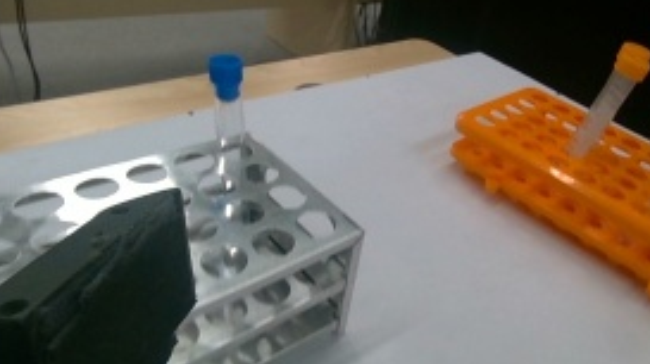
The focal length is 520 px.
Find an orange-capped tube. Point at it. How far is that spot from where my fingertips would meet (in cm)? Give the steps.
Where the fingertips would meet: pixel (436, 206), depth ≈ 11.2 cm
Orange-capped tube: pixel (634, 58), depth ≈ 34.6 cm
Forward = object depth - fingertip depth = 34.6 - 11.2 = 23.4 cm
Right of the fingertips ≈ 15.4 cm
Down from the fingertips ≈ -9.6 cm
Total distance = √(forward² + right² + down²) = √(23.4² + 15.4² + (-9.6)²) = 29.6 cm
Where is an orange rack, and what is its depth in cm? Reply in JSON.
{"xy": [589, 193], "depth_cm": 35.8}
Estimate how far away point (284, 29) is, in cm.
218.3
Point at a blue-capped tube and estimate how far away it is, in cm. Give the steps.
Pixel: (225, 63)
Edge pixels: (225, 55), (231, 188)
Size in the image = √((231 - 225)² + (188 - 55)²) = 133 px
Actual size ≈ 6.4 cm
Distance from the camera = focal length × actual size / size in the image = 520 × 6.4 / 133 = 25.0 cm
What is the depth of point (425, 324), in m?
0.300
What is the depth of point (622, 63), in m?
0.345
